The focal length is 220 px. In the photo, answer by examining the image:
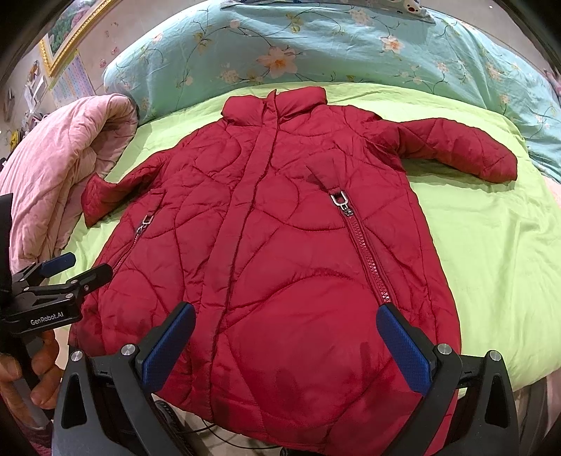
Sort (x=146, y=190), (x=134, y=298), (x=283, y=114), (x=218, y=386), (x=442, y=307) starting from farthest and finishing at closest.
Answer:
(x=283, y=114)
(x=146, y=190)
(x=134, y=298)
(x=218, y=386)
(x=442, y=307)

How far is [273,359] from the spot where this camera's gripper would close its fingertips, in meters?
0.062

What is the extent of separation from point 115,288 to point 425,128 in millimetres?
513

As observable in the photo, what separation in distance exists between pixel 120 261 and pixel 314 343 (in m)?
0.321

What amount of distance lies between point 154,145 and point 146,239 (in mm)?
428

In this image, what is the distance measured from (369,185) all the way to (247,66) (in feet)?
1.713

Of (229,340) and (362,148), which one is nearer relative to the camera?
(229,340)

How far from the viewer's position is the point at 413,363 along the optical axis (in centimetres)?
6.6

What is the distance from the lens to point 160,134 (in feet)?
1.823

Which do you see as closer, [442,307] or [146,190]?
[442,307]

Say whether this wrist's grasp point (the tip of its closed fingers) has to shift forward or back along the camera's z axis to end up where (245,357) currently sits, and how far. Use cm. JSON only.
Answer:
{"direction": "forward", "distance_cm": 3.4}

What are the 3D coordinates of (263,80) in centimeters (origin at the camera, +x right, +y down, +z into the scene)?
(-6.3, -46.8, 50.6)

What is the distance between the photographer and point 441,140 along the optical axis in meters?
0.229

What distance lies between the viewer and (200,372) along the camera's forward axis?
0.171 metres

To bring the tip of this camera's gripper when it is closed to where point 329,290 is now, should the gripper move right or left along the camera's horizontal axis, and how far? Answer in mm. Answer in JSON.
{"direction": "right", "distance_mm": 38}

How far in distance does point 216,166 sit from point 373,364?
14.51 inches

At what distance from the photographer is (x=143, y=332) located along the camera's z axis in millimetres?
204

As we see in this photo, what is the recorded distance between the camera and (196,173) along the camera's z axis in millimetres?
353

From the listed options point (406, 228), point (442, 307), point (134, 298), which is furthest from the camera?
point (134, 298)

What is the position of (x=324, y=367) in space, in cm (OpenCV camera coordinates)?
(2.9, 9.2, 13.4)

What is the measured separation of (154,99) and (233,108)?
38.1 centimetres

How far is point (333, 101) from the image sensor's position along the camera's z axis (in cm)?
48.6

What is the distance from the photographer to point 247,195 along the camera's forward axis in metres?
0.297

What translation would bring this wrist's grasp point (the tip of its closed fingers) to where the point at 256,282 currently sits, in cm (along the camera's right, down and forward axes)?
(-3.0, 0.6, 8.5)

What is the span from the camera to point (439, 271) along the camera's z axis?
0.161 m

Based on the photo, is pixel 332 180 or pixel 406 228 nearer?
pixel 406 228

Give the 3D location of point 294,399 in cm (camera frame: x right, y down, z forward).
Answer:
(0.7, 11.7, 12.6)
